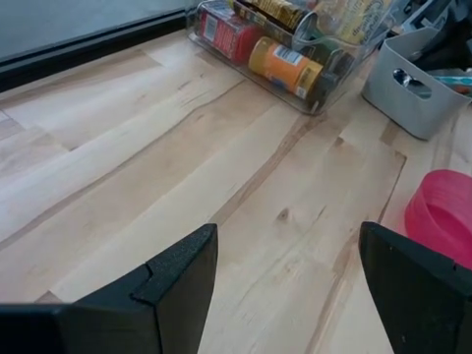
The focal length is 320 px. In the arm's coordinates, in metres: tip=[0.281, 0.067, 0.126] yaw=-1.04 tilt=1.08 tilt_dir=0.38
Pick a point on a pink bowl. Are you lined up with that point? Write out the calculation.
Pink bowl: pixel (462, 221)
Going straight down, the gripper lands at: (218, 342)
Error right in the picture ≈ 0.267 m
Error up in the picture ≈ 0.144 m
Picture right, in the arm's axes = (cos(yaw), sin(yaw)) = (cos(-1.04), sin(-1.04)) = (0.506, -0.862)
Picture up, in the arm's axes = (-sin(yaw), cos(yaw)) = (0.862, 0.506)
Move = error right · picture right + error up · picture up = 0.267 · (0.506, -0.862) + 0.144 · (0.862, 0.506) = (0.259, -0.157) m
Goal = tip + move = (0.281, 0.067) + (0.259, -0.157) = (0.540, -0.090) m
Length of the move = √(0.259² + (-0.157)²) = 0.303 m
Lined up (within 0.02 m)? 0.303 ≥ 0.02, so no
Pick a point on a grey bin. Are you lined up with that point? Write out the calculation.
Grey bin: pixel (419, 113)
Going straight down, the gripper lands at: (218, 342)
Error right in the picture ≈ 0.239 m
Error up in the picture ≈ 0.291 m
Picture right, in the arm's axes = (cos(yaw), sin(yaw)) = (cos(-1.04), sin(-1.04)) = (0.506, -0.862)
Picture up, in the arm's axes = (-sin(yaw), cos(yaw)) = (0.862, 0.506)
Move = error right · picture right + error up · picture up = 0.239 · (0.506, -0.862) + 0.291 · (0.862, 0.506) = (0.372, -0.059) m
Goal = tip + move = (0.281, 0.067) + (0.372, -0.059) = (0.653, 0.008) m
Length of the move = √(0.372² + (-0.059)²) = 0.377 m
Lined up (within 0.02 m)? 0.377 ≥ 0.02, so no
